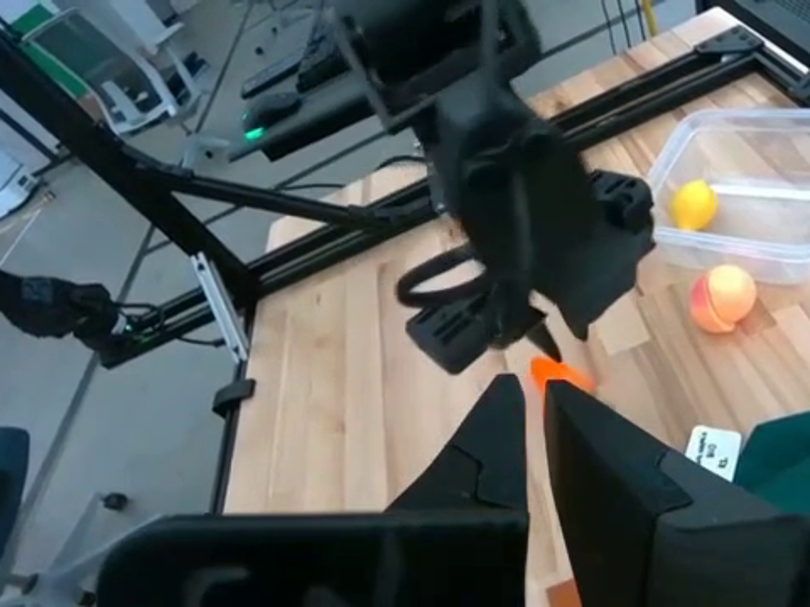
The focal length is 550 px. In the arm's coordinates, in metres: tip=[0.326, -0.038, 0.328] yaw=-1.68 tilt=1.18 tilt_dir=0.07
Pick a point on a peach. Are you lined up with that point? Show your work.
Peach: at (723, 289)
Where the gripper would land if lowered vertically: below the image
Offset right in the image ≈ 0.094 m
Offset up in the image ≈ 0.262 m
Image right, in the arm's axes = (cos(yaw), sin(yaw)) = (cos(-1.68), sin(-1.68)) = (-0.109, -0.994)
Image up, in the arm's axes = (-sin(yaw), cos(yaw)) = (0.994, -0.109)
Move = offset right × image right + offset up × image up = 0.094 × (-0.109, -0.994) + 0.262 × (0.994, -0.109) = (0.250, -0.122) m
New position = tip + move = (0.326, -0.038) + (0.250, -0.122) = (0.576, -0.160) m
Length of the move = √(0.250² + (-0.122)²) = 0.278 m
Lined up (within 0.02 m)? 0.278 ≥ 0.02, so no
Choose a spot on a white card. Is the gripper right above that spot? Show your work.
White card: at (712, 449)
Where the gripper would land if lowered vertically: below the image
Offset right in the image ≈ 0.049 m
Offset up in the image ≈ 0.150 m
Image right, in the arm's axes = (cos(yaw), sin(yaw)) = (cos(-1.68), sin(-1.68)) = (-0.109, -0.994)
Image up, in the arm's axes = (-sin(yaw), cos(yaw)) = (0.994, -0.109)
Move = offset right × image right + offset up × image up = 0.049 × (-0.109, -0.994) + 0.150 × (0.994, -0.109) = (0.144, -0.065) m
New position = tip + move = (0.326, -0.038) + (0.144, -0.065) = (0.470, -0.103) m
Length of the move = √(0.144² + (-0.065)²) = 0.158 m
Lined up (within 0.02 m)? 0.158 ≥ 0.02, so no
